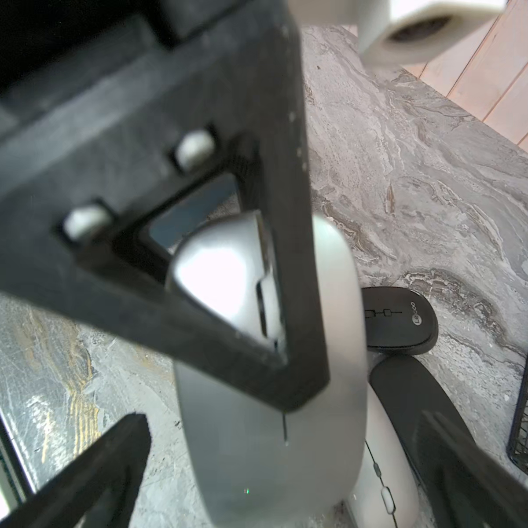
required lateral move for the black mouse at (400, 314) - right
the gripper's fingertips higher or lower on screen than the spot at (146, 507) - higher
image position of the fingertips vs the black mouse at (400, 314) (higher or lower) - lower
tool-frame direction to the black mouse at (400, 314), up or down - down
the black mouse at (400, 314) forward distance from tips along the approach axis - 16.0 centimeters
